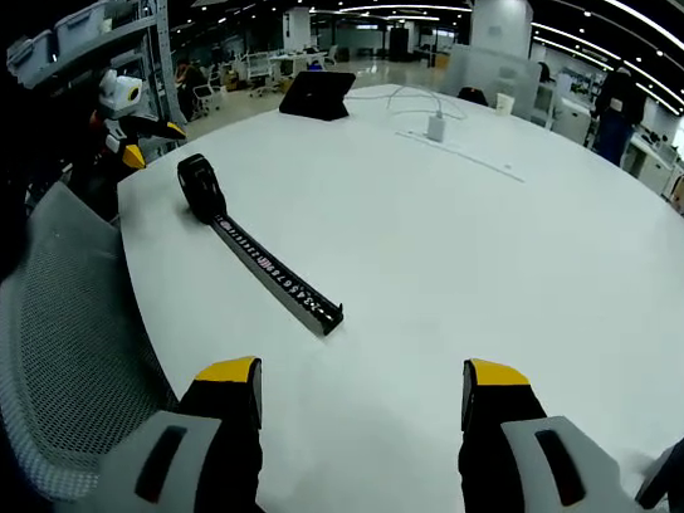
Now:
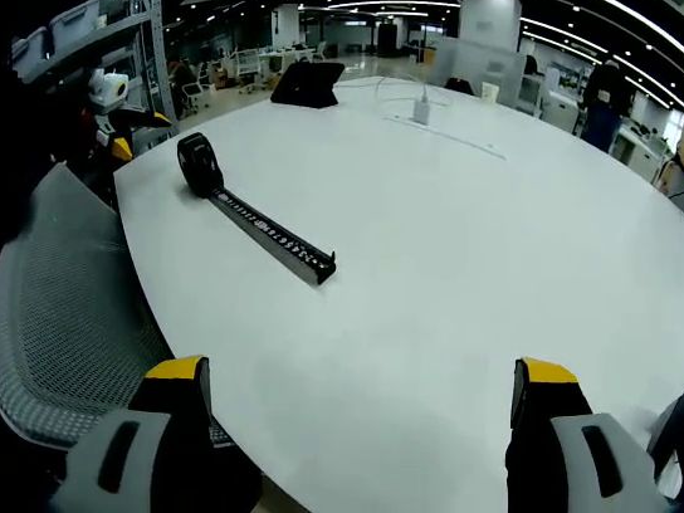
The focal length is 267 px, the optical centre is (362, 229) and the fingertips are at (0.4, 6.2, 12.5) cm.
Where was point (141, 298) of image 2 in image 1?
[143, 334]
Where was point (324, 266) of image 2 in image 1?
[331, 317]
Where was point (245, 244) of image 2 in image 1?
[248, 282]
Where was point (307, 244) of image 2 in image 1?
[313, 290]
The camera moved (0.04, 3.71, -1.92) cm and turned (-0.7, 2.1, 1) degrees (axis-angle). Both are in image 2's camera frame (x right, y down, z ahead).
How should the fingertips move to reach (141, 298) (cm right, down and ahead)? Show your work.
Same point in image 1: (143, 334)
Lens distortion: too large to triangulate
Estimated depth ~ 21.7 cm
Right of the camera ~ -24.9 cm
Down from the camera ~ 7.8 cm
From the fingertips = (right, down, depth) - fingertips = (-24.9, 7.8, 21.7) - (0.4, 6.2, 12.5) = (-25.3, 1.6, 9.2) cm
Between the fingers? no
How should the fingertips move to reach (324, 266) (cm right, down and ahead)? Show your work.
Same point in image 1: (331, 317)
Lens distortion: small
Without the rotation = (331, 317) rotated by (0.7, -2.1, -1) degrees = (323, 314)
Disparity in y = 314 - 266 = 48 px
Pixels from centre = 314 - 229 = 85 px
Depth = (focal length * move down - pixels from centre * move ahead) / disparity = (267 * 3.71 - 85 * (-1.92)) / 48 = (990.57 - (-163.2)) / 48 = 1153.77 / 48 = 24.0 cm
Right of the camera = (x - centre x) * depth / focal length = (324 - 362) * 24.0 / 267 = -3.4 cm
Down from the camera = (y - centre y) * depth / focal length = (266 - 229) * 24.0 / 267 = 3.3 cm
From the fingertips = (right, down, depth) - fingertips = (-3.4, 3.3, 24.0) - (0.4, 6.2, 12.5) = (-3.8, -2.9, 11.5) cm
Between the fingers? no
